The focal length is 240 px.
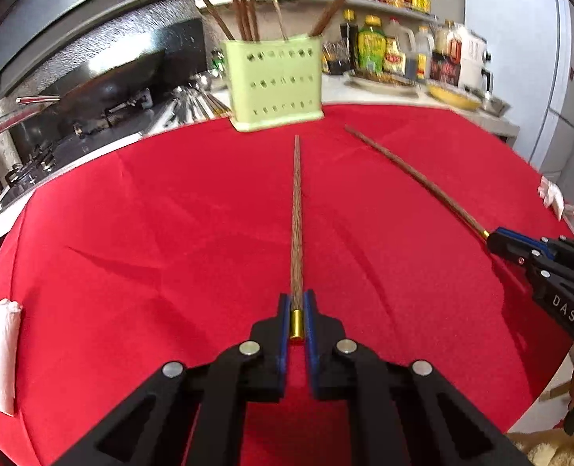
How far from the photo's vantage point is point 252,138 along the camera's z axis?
0.305 m

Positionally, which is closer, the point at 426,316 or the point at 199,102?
the point at 426,316

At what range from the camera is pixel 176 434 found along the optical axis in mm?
41

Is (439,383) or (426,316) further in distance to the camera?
(426,316)

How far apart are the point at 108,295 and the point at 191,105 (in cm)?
49.8

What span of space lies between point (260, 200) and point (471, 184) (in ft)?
0.790

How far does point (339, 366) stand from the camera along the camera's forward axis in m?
0.067

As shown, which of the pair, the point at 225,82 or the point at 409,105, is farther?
the point at 225,82

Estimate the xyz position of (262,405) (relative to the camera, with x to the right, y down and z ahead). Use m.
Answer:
(-0.013, 0.085, 0.099)

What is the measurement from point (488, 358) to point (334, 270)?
0.404 feet

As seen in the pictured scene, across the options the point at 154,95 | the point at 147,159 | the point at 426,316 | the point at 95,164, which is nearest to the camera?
the point at 426,316

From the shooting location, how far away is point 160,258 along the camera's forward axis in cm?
16.9

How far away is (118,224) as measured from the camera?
20.2cm

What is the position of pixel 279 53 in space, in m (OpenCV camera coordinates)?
(-0.011, -0.242, 0.262)

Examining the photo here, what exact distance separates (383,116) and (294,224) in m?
0.314

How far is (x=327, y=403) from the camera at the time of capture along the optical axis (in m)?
0.098

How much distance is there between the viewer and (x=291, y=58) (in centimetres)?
27.2

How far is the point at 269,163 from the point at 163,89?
69.3 centimetres

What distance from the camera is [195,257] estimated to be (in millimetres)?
168

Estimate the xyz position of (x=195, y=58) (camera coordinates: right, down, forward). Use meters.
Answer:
(-0.301, -0.571, 0.602)

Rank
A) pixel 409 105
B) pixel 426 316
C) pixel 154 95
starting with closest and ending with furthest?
pixel 426 316, pixel 409 105, pixel 154 95

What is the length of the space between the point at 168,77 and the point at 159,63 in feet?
0.671

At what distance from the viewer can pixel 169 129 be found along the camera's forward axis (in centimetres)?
37.1
